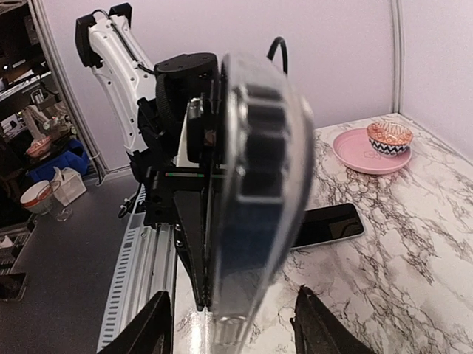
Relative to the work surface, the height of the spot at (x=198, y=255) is 21.7cm.
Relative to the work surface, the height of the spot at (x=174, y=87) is 29.5cm.
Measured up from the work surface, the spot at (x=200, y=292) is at 20.5cm.
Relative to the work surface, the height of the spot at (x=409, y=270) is 0.0cm.
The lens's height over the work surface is 33.7cm.
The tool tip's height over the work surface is 24.4cm.
